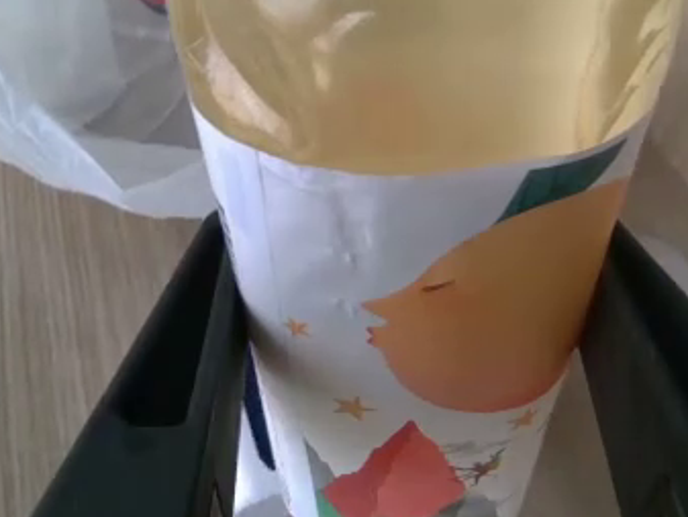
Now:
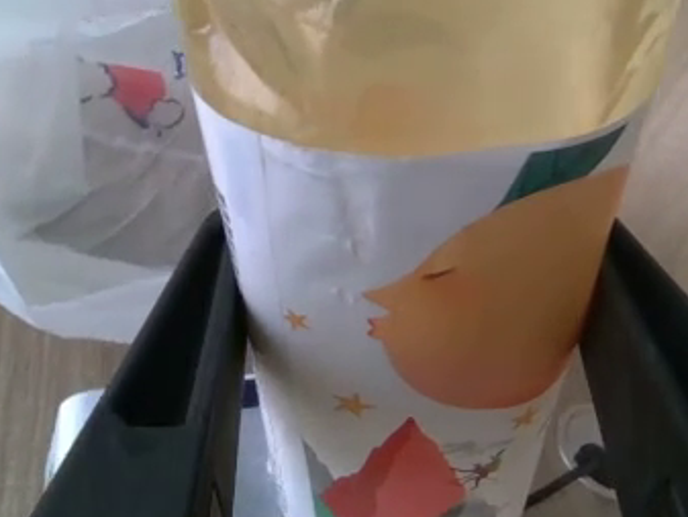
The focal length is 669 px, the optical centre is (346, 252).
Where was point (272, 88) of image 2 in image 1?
moved
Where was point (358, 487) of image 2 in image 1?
moved
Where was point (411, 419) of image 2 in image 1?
moved
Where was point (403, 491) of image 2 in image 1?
moved
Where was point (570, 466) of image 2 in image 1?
hidden
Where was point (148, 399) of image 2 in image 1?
on the gripper
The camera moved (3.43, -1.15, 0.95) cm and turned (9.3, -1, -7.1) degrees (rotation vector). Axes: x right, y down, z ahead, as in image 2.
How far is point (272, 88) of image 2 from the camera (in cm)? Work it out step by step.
Match in image 1: it moved, so can't triangulate
Estimated depth ≈ 8.0 cm
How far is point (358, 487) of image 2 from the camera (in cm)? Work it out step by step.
Match in image 1: it moved, so can't triangulate
Estimated depth ≈ 12.5 cm
